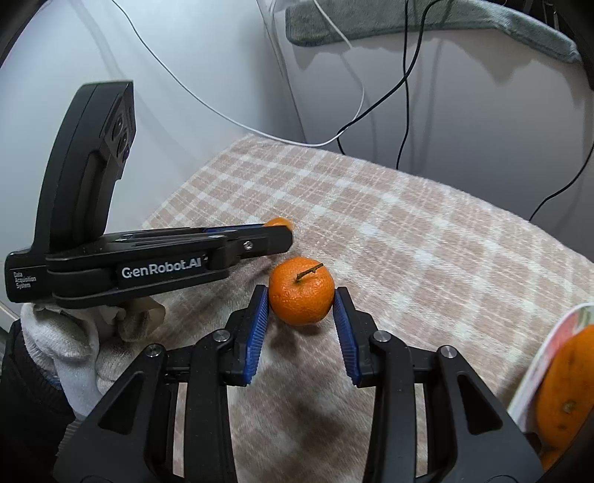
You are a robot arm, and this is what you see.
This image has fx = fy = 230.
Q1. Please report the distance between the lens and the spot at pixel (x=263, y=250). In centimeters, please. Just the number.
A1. 13.7

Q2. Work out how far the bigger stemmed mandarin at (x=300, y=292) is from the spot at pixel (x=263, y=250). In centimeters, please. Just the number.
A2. 4.1

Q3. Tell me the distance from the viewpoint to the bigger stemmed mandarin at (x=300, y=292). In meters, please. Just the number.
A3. 0.108

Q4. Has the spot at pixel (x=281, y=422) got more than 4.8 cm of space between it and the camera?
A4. yep

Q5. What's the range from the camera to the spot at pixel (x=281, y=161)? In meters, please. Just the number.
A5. 0.262

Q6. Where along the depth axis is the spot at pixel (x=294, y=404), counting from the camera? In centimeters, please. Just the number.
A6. 10.9

